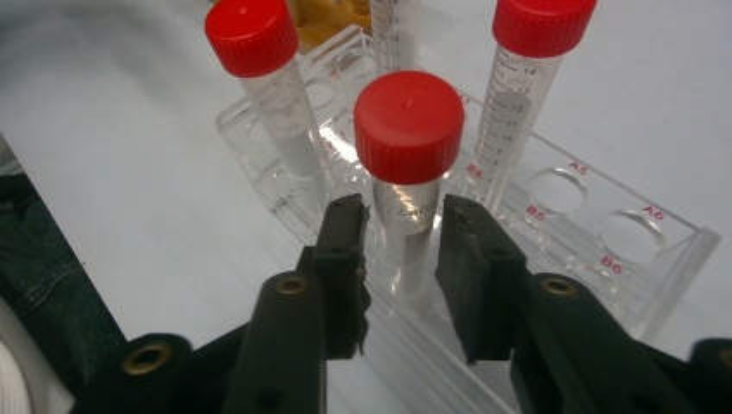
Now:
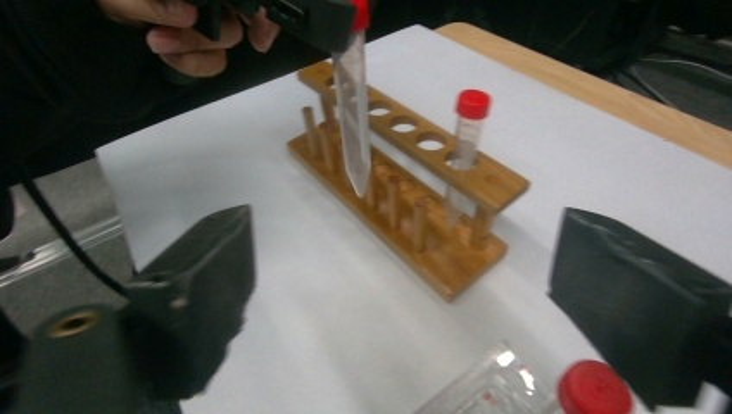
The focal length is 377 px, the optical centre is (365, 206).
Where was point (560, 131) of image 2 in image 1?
out of view
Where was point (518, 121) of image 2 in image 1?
out of view
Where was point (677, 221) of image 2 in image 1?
out of view
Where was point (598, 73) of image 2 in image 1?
out of view
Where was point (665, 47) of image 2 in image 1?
out of view
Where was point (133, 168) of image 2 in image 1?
out of view
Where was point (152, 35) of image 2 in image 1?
out of view
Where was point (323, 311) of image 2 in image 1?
[201, 103]
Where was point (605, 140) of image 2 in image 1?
out of view
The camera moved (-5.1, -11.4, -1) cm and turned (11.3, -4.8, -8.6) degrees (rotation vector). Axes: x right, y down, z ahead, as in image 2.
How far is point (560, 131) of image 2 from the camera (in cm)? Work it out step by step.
Match in image 1: out of view, so can't triangulate
Estimated depth ≈ 41.1 cm
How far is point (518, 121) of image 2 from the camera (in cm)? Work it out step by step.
Match in image 1: out of view, so can't triangulate
Estimated depth ≈ 42.7 cm
